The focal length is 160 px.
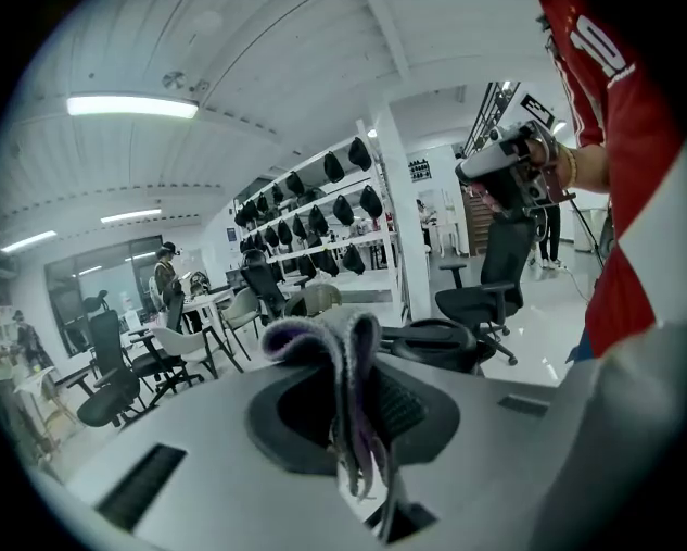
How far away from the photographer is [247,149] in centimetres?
197.1

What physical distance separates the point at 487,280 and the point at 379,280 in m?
0.931

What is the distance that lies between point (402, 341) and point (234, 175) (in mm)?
3822

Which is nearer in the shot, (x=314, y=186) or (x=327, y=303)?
(x=327, y=303)

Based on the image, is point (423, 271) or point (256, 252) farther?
point (423, 271)

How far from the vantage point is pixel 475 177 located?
14.8cm

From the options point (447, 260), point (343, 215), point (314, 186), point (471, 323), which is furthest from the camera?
point (447, 260)

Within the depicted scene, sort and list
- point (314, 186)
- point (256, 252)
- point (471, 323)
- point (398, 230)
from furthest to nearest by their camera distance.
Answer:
point (314, 186) > point (398, 230) > point (256, 252) > point (471, 323)

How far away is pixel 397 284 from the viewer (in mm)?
1540

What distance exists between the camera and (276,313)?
1557mm

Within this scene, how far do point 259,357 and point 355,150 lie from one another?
227.7 cm

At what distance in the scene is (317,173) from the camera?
164.0 centimetres

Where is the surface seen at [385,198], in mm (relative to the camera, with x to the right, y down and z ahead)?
(431, -786, 1542)

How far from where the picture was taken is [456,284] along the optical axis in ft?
4.138

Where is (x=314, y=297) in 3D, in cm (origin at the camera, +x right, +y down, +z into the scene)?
(-27.5, 20.5, 151.4)

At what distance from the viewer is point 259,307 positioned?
161.1cm

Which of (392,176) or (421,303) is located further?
(421,303)

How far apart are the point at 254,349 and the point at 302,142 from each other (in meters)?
2.934

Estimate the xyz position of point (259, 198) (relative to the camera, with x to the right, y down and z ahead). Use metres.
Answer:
(-0.982, -0.903, 1.690)

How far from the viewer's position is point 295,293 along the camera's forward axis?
5.215ft

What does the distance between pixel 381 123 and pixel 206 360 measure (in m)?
2.800

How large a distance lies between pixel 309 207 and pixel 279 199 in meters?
0.415

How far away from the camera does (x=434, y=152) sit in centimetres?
577.7
